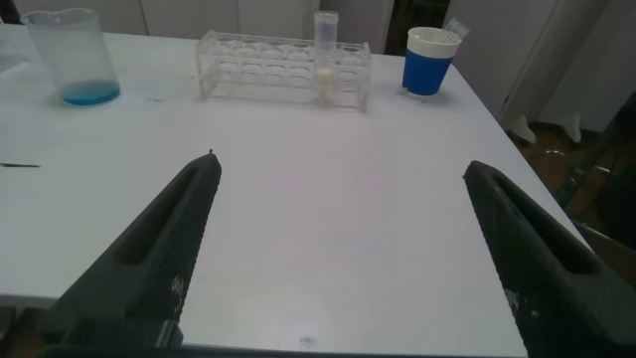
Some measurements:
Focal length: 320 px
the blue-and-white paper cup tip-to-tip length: 4.0 inches
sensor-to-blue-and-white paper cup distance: 17.7 inches
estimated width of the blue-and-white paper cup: 2.5 inches
